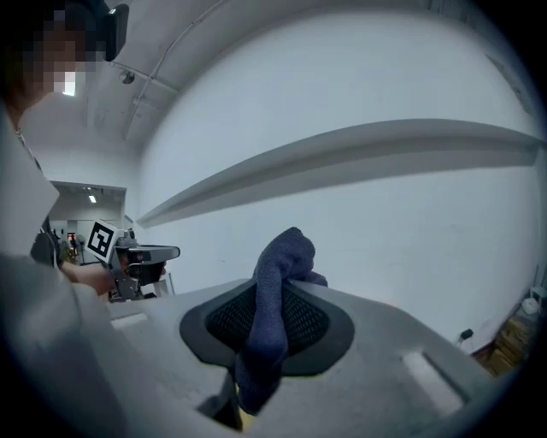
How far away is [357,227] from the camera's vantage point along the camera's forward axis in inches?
18.30

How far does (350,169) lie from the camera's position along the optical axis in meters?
0.471

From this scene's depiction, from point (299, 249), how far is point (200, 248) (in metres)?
1.019

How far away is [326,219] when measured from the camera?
52.3 cm

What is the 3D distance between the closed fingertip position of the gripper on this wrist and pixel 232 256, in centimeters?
72.4

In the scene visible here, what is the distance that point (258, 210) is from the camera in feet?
2.203

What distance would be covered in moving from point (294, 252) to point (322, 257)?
1.634 ft

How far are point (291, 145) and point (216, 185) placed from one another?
0.525 meters

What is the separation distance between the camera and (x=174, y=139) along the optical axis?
2.962ft

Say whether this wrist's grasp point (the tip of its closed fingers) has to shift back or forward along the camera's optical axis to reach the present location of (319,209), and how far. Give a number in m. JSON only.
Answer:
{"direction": "forward", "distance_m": 0.429}

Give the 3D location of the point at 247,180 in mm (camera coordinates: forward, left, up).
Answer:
(703, 136, 204)

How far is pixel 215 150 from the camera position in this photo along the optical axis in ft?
1.997

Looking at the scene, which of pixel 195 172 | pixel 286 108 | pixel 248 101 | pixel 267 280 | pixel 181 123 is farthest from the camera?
pixel 181 123

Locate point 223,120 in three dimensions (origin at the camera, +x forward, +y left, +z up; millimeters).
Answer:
(597, 267, 535)

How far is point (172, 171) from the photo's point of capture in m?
0.866

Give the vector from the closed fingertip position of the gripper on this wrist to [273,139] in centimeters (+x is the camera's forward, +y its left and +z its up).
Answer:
(34.9, -1.6, 35.2)

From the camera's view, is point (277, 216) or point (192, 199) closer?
point (277, 216)

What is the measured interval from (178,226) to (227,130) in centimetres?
100.1

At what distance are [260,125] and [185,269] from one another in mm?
1312

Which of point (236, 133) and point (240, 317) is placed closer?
point (240, 317)

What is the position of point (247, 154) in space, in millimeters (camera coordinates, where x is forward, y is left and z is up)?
(510, 102, 262)

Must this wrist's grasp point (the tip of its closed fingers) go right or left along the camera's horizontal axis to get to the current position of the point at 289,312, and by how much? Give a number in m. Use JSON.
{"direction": "right", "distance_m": 0.021}

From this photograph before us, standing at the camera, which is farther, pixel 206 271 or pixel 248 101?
pixel 206 271

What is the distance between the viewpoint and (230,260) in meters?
0.770

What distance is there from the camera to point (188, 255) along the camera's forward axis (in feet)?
3.306

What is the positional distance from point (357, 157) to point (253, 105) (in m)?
0.534

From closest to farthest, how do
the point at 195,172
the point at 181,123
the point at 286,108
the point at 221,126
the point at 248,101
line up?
the point at 286,108, the point at 248,101, the point at 221,126, the point at 195,172, the point at 181,123
